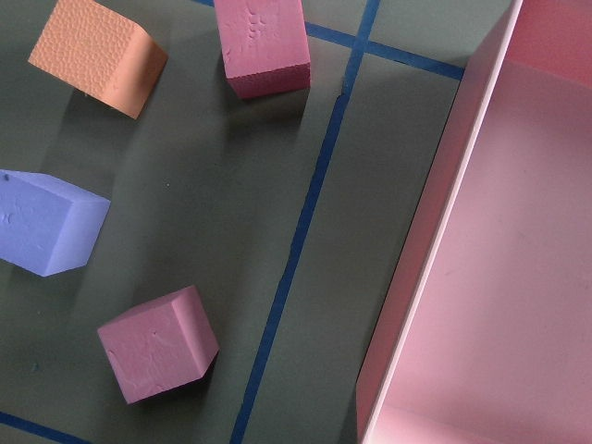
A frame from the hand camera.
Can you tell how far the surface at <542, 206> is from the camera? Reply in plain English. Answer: Roughly 34.7 centimetres from the viewpoint.
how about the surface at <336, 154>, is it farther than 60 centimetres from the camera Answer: No.
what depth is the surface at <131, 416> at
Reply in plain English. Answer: Roughly 36.9 centimetres from the viewpoint.
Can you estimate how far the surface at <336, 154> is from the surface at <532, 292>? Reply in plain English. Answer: Best guess: 19.6 centimetres.
